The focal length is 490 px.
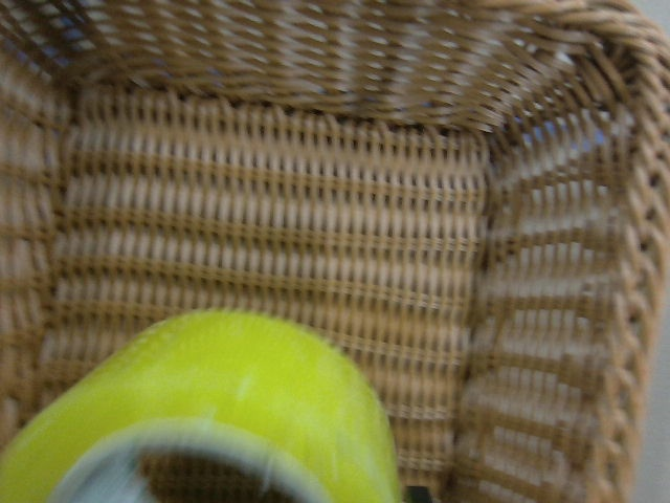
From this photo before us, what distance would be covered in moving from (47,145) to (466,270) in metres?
0.173

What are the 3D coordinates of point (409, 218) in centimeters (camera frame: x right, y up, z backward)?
(3.1, 1.5, -20.4)

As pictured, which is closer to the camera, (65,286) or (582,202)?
(582,202)

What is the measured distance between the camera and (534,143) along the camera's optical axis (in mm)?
191

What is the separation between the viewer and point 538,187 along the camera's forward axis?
188 millimetres

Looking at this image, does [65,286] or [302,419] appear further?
[65,286]

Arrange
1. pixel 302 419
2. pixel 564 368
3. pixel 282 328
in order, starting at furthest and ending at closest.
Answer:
pixel 564 368, pixel 282 328, pixel 302 419

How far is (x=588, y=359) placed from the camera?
0.516 feet

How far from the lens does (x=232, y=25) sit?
0.164m

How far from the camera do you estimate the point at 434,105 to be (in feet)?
0.635

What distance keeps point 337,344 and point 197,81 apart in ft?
0.390

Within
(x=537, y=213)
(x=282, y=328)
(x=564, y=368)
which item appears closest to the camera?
(x=282, y=328)

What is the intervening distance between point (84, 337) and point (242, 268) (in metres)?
0.068

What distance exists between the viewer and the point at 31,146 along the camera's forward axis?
178 millimetres

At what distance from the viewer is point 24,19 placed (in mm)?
161

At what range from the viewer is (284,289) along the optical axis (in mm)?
200

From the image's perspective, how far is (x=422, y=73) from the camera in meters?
0.178

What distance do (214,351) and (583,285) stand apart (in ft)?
0.401

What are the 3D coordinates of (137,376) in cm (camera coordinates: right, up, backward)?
(-4.7, -2.9, -11.5)

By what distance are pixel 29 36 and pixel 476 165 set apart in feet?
0.572

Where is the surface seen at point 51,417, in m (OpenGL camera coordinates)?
(-0.067, -0.039, -0.115)

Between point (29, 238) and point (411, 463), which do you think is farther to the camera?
point (411, 463)

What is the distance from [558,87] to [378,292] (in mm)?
102
